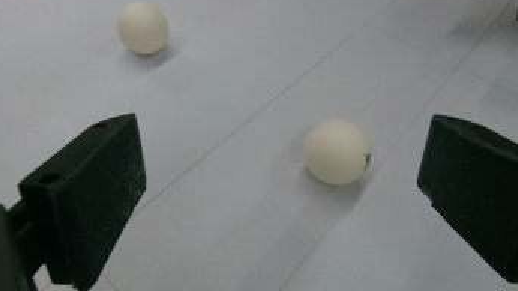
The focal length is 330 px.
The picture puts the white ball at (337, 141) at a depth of 19 centimeters.
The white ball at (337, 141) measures 4 centimeters across.
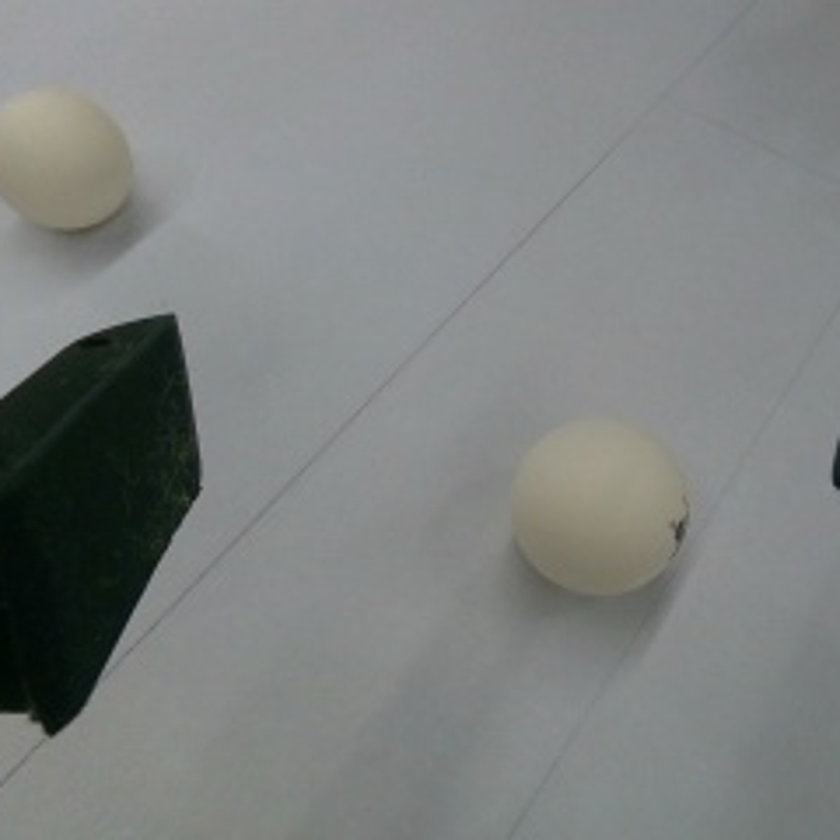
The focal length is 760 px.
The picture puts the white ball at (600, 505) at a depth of 16 centimeters.
